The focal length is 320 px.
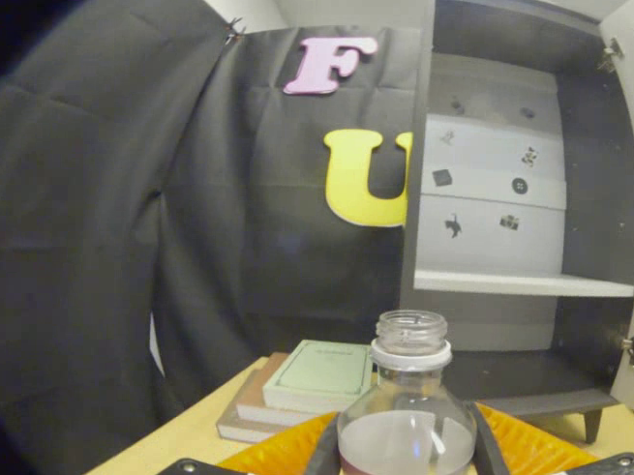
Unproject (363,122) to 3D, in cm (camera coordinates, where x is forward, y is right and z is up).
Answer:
(88.3, 12.1, 40.1)

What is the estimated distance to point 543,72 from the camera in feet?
1.85

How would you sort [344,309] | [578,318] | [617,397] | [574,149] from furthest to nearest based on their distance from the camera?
[344,309] → [574,149] → [578,318] → [617,397]

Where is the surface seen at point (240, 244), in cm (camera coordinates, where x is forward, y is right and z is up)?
(88.7, -22.6, -1.9)

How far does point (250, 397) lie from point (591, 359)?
2.078ft

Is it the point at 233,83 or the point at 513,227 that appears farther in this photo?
the point at 233,83

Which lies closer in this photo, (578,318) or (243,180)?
(578,318)

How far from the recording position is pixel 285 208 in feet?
2.83

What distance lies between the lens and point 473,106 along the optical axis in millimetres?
618

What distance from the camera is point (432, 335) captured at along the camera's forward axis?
99 millimetres

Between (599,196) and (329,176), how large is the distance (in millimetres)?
676

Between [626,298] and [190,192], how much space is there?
1.11m

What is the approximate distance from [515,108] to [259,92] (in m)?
0.81

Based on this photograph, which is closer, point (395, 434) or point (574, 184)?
point (395, 434)

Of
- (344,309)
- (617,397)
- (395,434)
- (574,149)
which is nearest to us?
(395,434)

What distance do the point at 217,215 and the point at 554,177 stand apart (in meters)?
0.92

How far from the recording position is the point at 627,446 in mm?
201

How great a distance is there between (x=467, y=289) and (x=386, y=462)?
0.30 meters

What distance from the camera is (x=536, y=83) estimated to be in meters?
0.57

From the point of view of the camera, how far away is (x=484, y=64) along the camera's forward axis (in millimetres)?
615

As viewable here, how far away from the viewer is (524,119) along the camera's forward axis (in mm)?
583

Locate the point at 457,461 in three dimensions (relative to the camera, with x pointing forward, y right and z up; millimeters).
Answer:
(80, 46, -99)

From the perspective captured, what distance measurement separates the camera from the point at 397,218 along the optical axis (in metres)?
0.79
